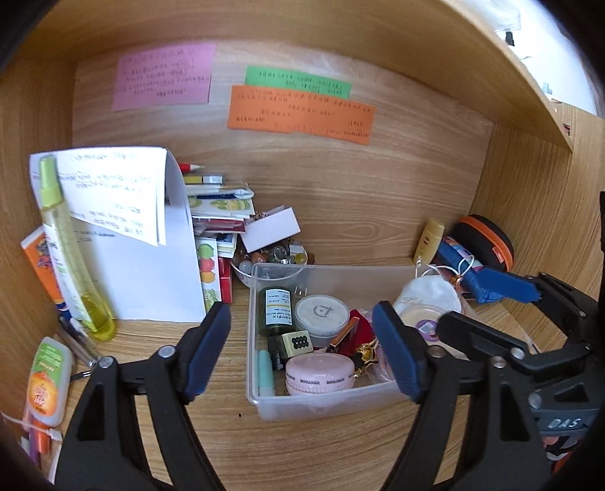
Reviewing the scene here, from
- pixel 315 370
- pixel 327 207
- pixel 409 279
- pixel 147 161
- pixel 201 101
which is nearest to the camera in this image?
pixel 147 161

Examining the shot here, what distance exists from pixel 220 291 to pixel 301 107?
0.261m

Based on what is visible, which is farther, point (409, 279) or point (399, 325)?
point (409, 279)

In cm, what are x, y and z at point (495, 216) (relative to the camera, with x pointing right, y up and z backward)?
(42.2, 6.0, -37.4)

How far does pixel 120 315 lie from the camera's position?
22.4 centimetres

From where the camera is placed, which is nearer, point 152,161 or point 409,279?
point 152,161

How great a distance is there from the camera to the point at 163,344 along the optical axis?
0.713 ft

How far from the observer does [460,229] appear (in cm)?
41.3

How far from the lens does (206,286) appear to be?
0.246 m

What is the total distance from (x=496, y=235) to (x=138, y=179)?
0.529 meters

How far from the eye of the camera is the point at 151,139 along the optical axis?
24.5cm

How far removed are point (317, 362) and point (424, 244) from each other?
349 mm

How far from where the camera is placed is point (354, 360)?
0.210m

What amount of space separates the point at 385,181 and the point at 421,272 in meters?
0.164

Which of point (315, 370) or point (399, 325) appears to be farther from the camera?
point (315, 370)

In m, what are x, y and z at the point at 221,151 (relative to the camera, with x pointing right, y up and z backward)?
(-0.110, 0.126, -0.285)

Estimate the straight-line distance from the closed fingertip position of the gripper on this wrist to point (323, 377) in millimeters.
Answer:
79

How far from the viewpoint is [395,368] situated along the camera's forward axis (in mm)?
76

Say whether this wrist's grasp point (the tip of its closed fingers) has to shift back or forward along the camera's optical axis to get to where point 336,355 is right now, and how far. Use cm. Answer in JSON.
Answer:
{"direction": "forward", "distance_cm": 5.9}

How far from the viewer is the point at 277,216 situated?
280mm

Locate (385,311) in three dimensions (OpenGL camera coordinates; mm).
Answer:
(38, -31, -96)

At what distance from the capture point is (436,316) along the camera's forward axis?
0.190 meters

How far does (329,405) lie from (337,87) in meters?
0.368

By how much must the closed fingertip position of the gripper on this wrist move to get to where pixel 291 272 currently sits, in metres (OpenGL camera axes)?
(-0.012, 0.001, -0.143)

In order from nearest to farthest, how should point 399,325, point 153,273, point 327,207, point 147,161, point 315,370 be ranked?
point 399,325, point 147,161, point 315,370, point 153,273, point 327,207

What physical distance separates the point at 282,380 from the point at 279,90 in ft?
1.141

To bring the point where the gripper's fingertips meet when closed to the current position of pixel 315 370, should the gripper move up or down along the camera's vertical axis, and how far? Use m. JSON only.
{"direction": "down", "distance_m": 0.068}
